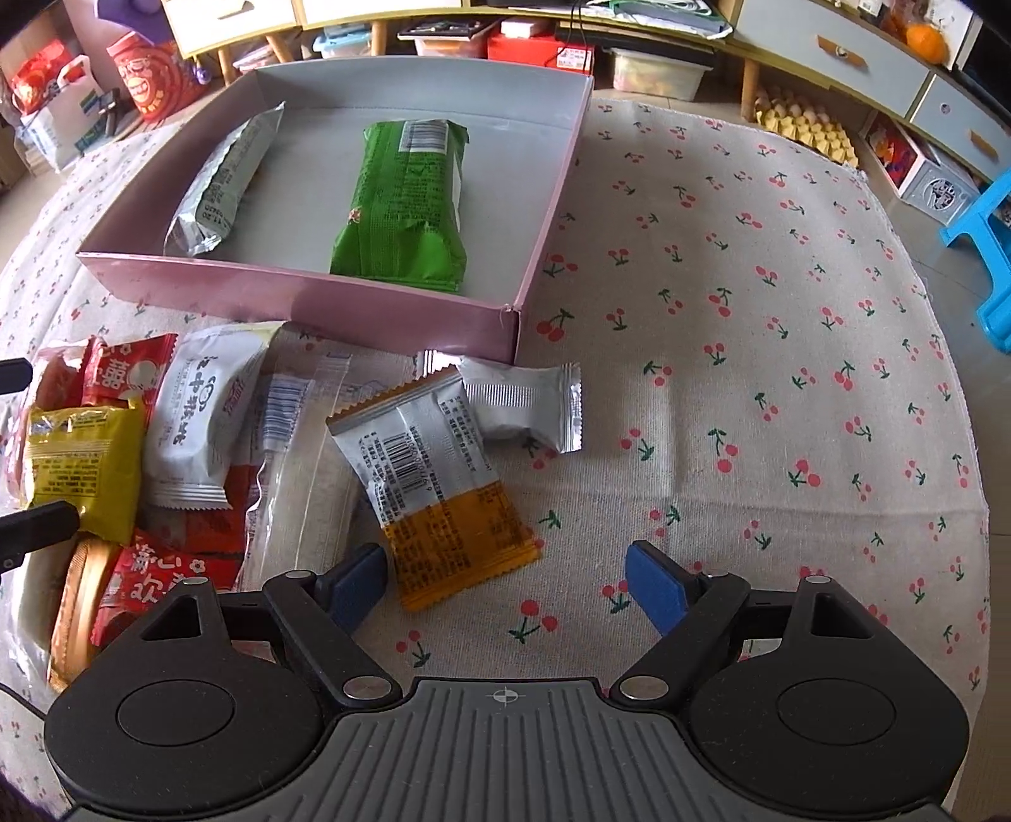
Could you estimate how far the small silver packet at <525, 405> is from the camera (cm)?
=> The depth is 16.8 cm.
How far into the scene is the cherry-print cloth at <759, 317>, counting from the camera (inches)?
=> Around 8.0 in.
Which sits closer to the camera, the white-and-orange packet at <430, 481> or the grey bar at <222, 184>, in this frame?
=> The white-and-orange packet is closest.
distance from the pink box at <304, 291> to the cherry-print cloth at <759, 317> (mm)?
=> Around 204 mm.
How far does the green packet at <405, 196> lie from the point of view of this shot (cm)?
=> Around 16.8 cm.
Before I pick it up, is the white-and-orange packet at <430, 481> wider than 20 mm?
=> Yes.
